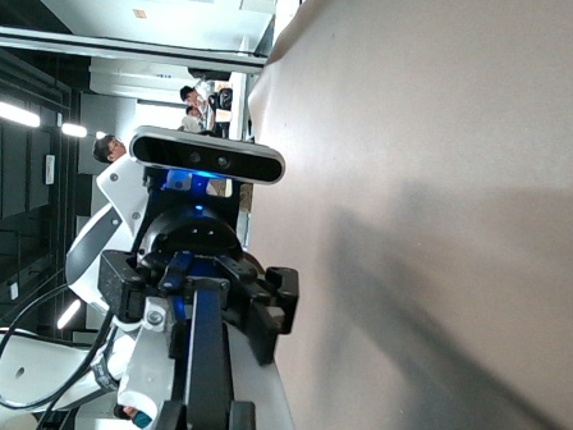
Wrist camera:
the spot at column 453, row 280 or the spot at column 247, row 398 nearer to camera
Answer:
the spot at column 247, row 398
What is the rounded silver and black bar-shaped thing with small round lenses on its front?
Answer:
A camera
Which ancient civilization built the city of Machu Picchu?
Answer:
The Inca built Machu Picchu in the 15th century.
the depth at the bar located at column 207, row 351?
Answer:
7.2 inches
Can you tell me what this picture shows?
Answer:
A sideways view of a robot arm with a black gripper and a camera beside a plain beige surface, with a few people in the room behind.
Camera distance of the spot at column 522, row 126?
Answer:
10.5 inches
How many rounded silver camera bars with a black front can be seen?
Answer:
One
